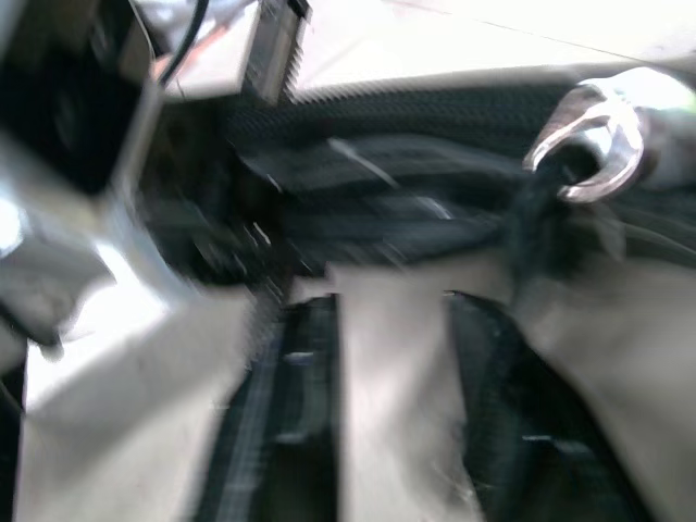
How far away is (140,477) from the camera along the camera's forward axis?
0.205 m

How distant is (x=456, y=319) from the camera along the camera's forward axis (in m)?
0.086

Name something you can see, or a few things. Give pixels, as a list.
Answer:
- shiny metal ring [592, 135]

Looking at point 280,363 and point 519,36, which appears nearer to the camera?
point 280,363

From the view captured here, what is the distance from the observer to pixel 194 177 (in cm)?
9.8

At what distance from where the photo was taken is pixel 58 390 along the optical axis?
27.1 cm

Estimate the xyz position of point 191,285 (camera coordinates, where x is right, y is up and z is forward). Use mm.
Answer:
(-39, -6, 111)

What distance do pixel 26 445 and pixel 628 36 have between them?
0.391 metres

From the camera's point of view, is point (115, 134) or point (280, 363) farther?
point (115, 134)

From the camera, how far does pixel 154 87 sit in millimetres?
97

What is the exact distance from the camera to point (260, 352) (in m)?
0.072

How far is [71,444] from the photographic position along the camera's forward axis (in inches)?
9.55

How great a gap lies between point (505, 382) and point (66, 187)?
0.093m

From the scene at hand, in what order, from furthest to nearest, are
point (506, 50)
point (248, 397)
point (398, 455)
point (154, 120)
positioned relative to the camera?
point (506, 50), point (398, 455), point (154, 120), point (248, 397)

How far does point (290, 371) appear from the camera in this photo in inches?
2.67

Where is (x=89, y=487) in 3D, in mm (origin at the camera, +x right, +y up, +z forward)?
(-131, -118, 220)

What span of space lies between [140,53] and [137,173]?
0.029 metres
